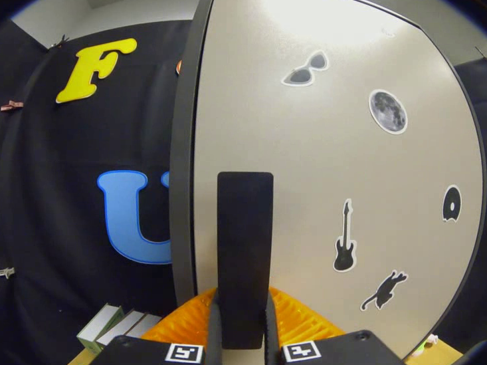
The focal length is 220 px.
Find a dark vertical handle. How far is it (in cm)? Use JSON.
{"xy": [244, 188], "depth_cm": 10.8}
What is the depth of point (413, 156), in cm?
15.0
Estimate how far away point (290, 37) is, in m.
0.144
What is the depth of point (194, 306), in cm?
11.2
